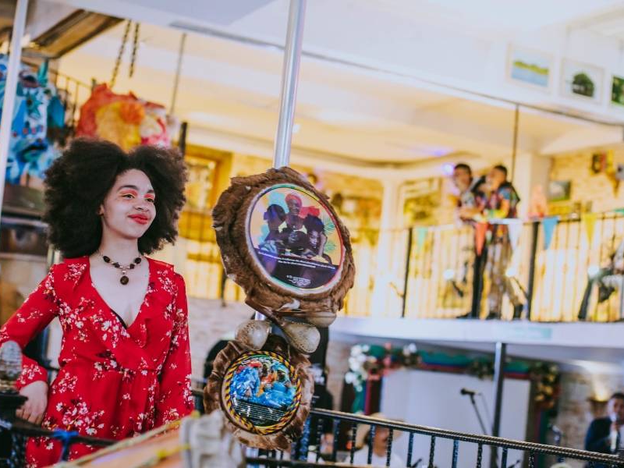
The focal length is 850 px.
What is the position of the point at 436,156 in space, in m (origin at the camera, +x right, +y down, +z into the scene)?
(1.77, -1.11, 12.09)

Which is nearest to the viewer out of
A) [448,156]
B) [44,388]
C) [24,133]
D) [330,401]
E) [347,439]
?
[44,388]

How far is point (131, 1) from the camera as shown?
4.62 m

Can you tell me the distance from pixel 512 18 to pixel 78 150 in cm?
536

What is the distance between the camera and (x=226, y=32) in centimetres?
637

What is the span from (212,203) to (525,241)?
442 cm

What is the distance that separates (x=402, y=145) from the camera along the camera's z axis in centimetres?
1148

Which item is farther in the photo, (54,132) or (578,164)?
(578,164)

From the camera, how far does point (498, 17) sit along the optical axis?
7130mm

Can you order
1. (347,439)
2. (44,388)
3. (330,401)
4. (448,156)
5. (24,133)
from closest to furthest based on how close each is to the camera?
1. (44,388)
2. (24,133)
3. (330,401)
4. (347,439)
5. (448,156)

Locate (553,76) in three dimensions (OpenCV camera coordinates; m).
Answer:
(2.24, -1.46, 7.85)

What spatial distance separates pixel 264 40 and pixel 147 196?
419cm

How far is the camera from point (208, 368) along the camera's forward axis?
744 centimetres

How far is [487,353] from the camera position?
34.5 feet

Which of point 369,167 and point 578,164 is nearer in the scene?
point 578,164

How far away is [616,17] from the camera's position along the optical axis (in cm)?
793

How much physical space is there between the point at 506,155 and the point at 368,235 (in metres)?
2.85

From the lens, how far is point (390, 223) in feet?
43.4

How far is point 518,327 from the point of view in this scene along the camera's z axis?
7.51 metres

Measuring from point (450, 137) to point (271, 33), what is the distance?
460 centimetres

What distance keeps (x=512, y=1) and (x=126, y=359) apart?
5.52 metres

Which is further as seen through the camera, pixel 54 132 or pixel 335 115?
pixel 335 115

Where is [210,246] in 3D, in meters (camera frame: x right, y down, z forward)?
(-1.43, 0.18, 12.01)
